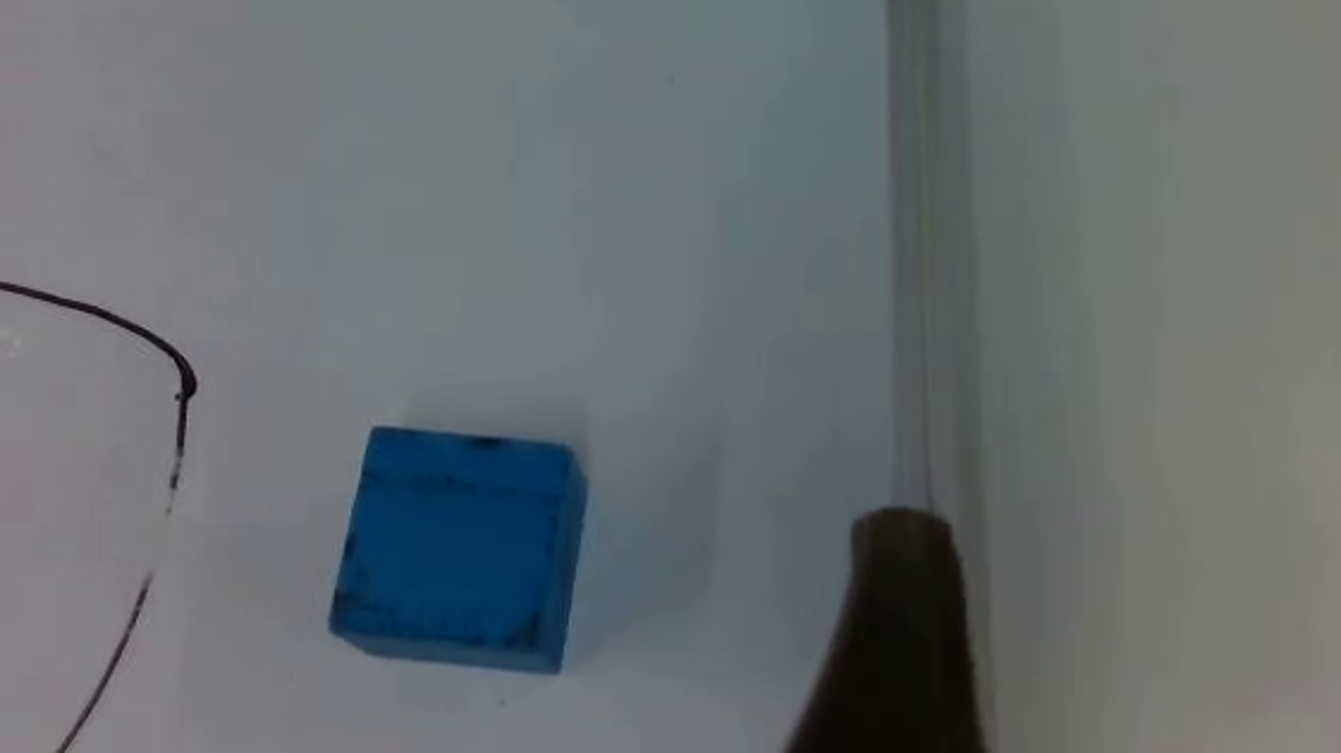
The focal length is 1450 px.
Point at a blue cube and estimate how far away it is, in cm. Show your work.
Position in the image: (460, 546)
Edge pixels: (446, 660), (471, 437)
Span in the image = √((471 − 446)² + (660 − 437)²) = 224 px
Actual span ≈ 5.3 cm
Depth = focal length × actual span ÷ span in the image = 1450 × 5.3 ÷ 224 = 34.3 cm
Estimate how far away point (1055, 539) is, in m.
0.403
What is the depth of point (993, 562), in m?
0.401
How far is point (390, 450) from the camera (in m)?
0.360
